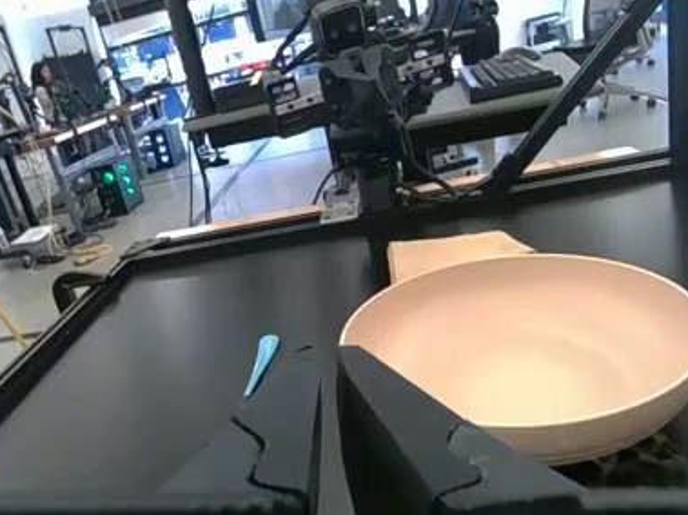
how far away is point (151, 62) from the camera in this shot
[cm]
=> 504.4 cm
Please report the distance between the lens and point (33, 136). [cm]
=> 409.6 cm
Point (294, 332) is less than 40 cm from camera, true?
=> no
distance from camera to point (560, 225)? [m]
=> 0.648 m
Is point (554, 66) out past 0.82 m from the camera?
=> yes
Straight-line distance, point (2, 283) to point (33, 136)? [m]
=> 1.109 m
